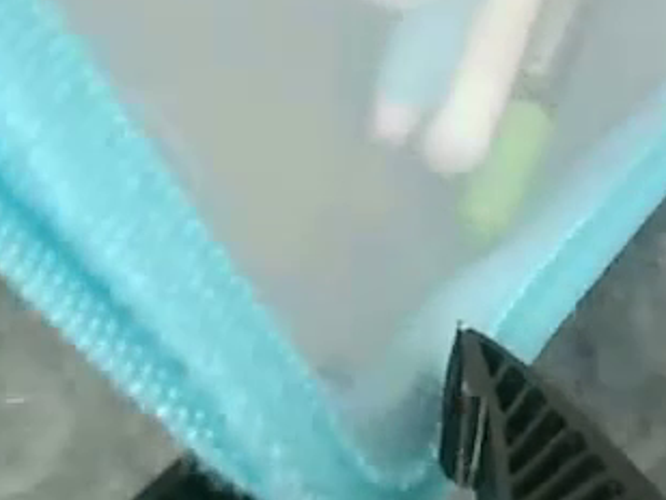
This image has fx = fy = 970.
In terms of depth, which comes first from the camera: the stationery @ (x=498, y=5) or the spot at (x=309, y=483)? The spot at (x=309, y=483)
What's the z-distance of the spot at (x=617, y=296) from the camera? 20.1 cm
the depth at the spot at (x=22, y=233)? 9.2 cm
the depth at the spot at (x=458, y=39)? 15.3 cm
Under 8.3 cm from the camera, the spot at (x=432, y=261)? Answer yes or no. No
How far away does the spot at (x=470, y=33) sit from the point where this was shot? 15.4 cm
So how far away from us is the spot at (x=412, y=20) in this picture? 14.7 cm
